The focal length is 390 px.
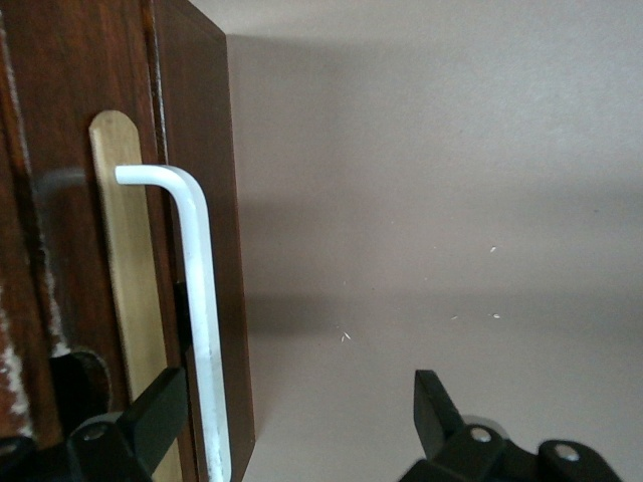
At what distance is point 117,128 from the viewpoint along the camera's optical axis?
0.152 metres

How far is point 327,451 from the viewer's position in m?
0.352

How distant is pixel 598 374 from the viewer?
0.307 meters

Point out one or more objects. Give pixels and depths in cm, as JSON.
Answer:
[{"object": "bar", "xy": [202, 332], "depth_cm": 16.0}]

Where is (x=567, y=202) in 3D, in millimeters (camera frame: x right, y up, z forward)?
(177, 31, 282)

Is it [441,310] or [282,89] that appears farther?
[441,310]

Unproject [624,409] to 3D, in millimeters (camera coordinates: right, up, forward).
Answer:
(241, -132, 311)

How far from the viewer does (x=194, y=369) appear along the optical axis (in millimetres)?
214

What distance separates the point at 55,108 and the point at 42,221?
3.7 cm

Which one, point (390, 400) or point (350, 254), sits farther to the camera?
point (390, 400)

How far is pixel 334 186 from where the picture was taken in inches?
11.75

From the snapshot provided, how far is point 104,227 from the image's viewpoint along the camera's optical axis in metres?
0.147

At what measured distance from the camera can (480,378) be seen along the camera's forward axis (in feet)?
1.048

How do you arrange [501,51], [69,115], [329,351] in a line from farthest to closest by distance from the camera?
[329,351], [501,51], [69,115]

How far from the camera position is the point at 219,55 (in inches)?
10.63

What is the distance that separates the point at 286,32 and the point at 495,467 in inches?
11.21

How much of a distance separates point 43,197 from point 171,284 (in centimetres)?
8.2

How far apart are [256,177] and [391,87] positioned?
12.0cm
